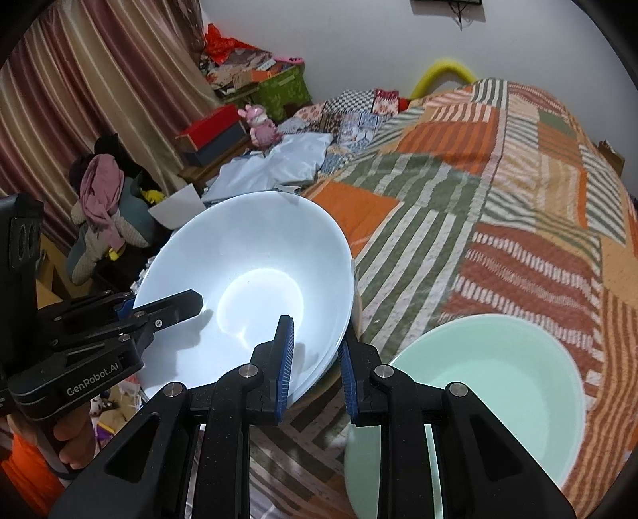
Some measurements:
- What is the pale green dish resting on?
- A patchwork bedspread
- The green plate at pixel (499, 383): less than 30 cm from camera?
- yes
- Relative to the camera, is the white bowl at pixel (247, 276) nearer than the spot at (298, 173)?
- yes
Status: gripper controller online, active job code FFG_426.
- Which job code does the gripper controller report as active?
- The active job code is FFG_426.
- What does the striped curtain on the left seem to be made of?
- The striped curtain seems to be made of woven fabric.
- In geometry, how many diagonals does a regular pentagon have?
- A regular pentagon has five diagonals.
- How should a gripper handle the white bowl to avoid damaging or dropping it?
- It should hold the bowl by its rim with a gentle, steady grip.
